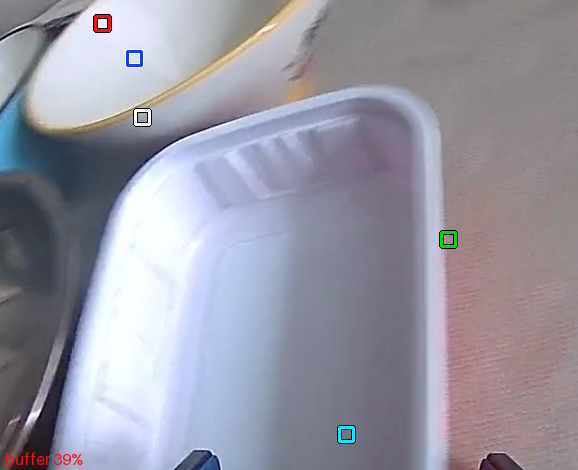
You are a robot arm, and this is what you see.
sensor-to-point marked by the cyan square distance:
18.6 centimetres
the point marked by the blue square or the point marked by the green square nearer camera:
The point marked by the green square
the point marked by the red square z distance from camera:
32.7 centimetres
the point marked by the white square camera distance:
23.2 centimetres
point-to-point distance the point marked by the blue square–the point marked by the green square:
19.6 centimetres
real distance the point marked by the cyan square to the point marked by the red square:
24.9 centimetres
